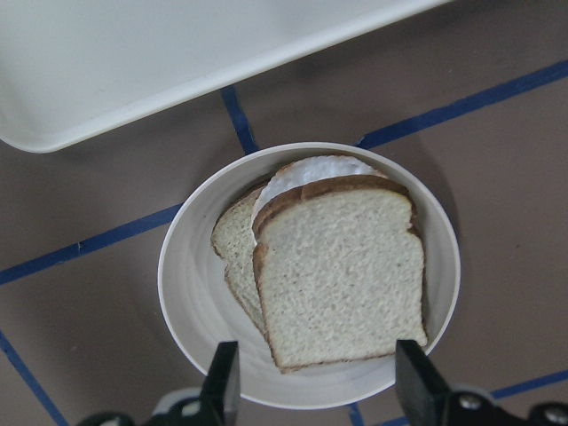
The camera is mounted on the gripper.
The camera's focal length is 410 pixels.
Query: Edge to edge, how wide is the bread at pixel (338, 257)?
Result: 10.0 cm.
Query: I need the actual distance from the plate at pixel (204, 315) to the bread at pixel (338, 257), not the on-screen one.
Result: 11.5 cm.
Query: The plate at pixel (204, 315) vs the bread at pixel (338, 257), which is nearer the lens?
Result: The bread.
